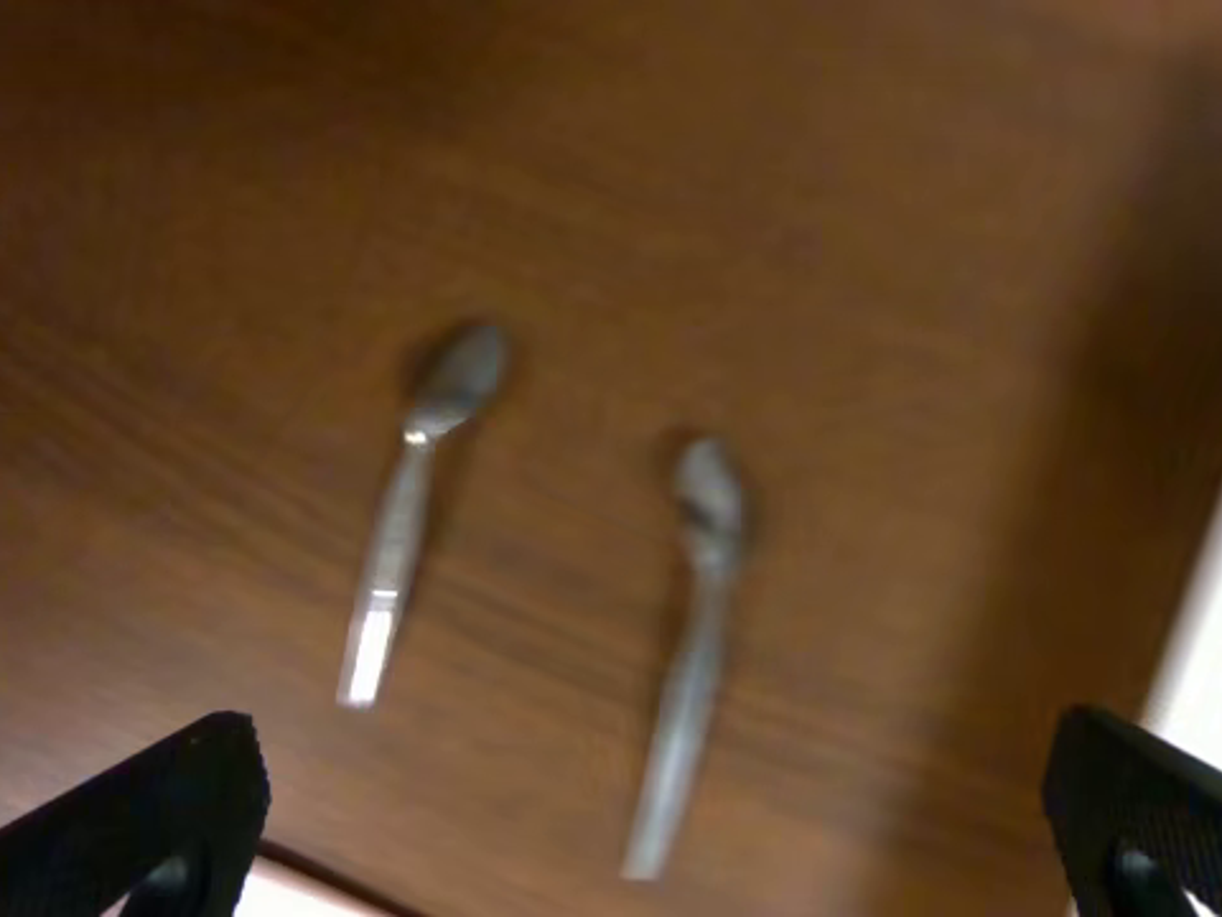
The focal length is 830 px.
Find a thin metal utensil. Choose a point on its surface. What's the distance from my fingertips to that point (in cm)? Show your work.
Where the fingertips would meet: pixel (653, 753), depth: about 9.5 cm
Thin metal utensil: pixel (464, 380), depth: about 27.2 cm
Forward = object depth - fingertip depth = 27.2 - 9.5 = 17.7 cm
Right of the fingertips: about -6.4 cm
Down from the fingertips: about -6.0 cm
Straight-line distance = sqrt(forward^2 + right^2 + down^2) = sqrt(17.7^2 + (-6.4)^2 + (-6.0)^2) = 19.8 cm
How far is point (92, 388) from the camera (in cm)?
27.7
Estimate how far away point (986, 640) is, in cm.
25.9
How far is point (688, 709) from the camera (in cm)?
26.0
